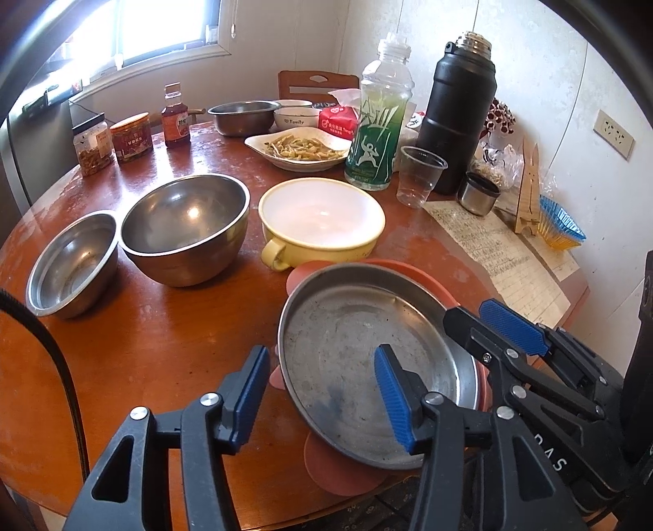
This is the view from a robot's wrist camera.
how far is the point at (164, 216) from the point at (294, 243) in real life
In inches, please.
About 5.3 inches, straight-line.
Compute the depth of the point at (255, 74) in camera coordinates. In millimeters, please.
I'd estimate 932 millimeters.
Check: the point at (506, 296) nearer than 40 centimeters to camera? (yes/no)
yes
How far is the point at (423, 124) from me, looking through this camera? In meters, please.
The camera is 0.317 meters from the point at (423, 124).
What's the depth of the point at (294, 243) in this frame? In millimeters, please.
It's about 180 millimeters away.
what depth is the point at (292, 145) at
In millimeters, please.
The point at (292, 145) sits about 383 millimeters away.
